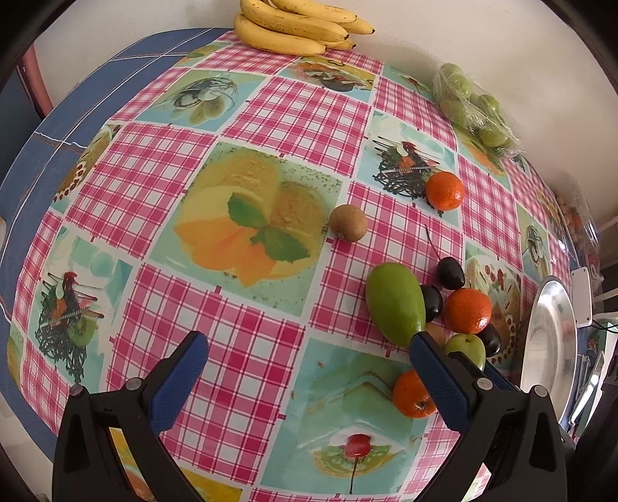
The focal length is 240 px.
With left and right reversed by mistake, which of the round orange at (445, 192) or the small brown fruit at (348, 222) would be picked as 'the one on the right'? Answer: the small brown fruit
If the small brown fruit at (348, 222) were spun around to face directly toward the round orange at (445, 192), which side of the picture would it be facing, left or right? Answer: right
